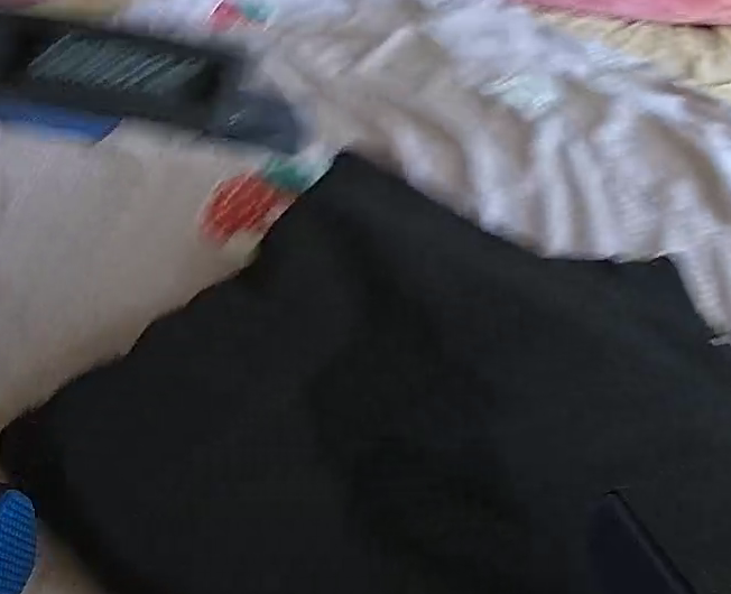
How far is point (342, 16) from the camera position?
588mm

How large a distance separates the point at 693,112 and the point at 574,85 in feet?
0.390

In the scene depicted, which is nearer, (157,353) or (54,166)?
(157,353)

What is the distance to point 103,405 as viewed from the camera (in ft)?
0.648

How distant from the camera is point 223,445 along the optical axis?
205 millimetres

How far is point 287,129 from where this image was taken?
0.191m

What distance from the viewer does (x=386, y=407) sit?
21.5cm

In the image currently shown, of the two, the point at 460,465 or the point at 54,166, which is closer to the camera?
the point at 460,465

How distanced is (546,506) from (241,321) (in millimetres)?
124

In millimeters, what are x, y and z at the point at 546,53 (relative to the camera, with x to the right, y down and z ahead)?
(161, -212, 564)

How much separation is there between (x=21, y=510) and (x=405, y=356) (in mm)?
147

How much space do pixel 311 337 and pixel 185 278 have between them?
74 millimetres

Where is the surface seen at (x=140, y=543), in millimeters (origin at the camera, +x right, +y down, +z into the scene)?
(-63, 70, 180)

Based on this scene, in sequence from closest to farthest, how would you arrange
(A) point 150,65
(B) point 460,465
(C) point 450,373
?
1. (A) point 150,65
2. (B) point 460,465
3. (C) point 450,373

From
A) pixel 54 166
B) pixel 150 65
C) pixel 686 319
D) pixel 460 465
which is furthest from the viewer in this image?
pixel 54 166

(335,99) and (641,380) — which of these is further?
(335,99)

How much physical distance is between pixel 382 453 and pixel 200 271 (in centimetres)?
12.8

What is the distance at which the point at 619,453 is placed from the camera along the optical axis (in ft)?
0.697

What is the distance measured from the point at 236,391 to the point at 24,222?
161 millimetres

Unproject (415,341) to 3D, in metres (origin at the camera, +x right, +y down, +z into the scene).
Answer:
(0.017, 0.015, 0.234)

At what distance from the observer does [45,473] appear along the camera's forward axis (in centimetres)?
18.0

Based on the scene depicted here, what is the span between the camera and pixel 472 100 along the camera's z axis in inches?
17.05

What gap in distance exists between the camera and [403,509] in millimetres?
191
